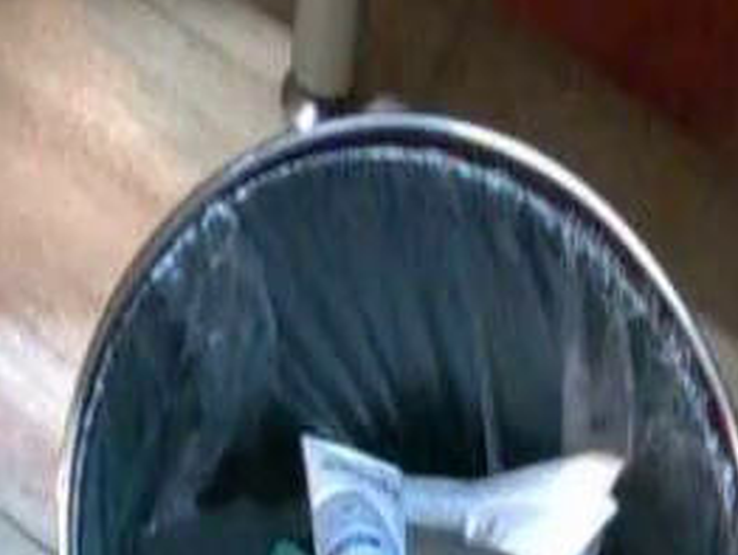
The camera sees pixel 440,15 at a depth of 694 millimetres.
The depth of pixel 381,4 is 689 millimetres.
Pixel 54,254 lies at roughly 570 millimetres from the camera.
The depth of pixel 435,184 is 340 millimetres.
